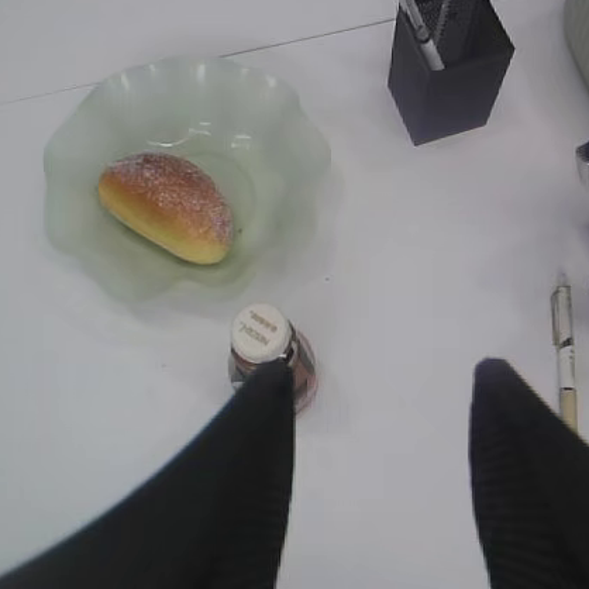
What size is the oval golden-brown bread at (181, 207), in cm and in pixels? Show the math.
Real size ≈ 10.9 cm
Edges: (108, 166), (232, 236)
Apparent size = √((232 - 108)² + (236 - 166)²) = 142 px
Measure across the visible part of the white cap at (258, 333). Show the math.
Real size ≈ 3.3 cm
Edges: (231, 333), (292, 333)
Apparent size = 292 - 231 = 61 px
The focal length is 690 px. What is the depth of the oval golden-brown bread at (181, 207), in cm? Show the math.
Distance from the camera = focal length · real size / apparent size = 690 · 10.9 / 142 = 53.0 cm
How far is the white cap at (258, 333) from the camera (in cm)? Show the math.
Distance from the camera = focal length · real size / apparent size = 690 · 3.3 / 61 = 37.3 cm
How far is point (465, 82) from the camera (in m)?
0.550
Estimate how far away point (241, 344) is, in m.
0.374
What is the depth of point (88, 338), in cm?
53.7
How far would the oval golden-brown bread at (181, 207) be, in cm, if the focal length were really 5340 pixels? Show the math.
Distance from the camera = focal length · real size / apparent size = 5340 · 10.9 / 142 = 409.9 cm
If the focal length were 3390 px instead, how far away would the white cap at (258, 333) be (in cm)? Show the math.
Distance from the camera = focal length · real size / apparent size = 3390 · 3.3 / 61 = 183.4 cm
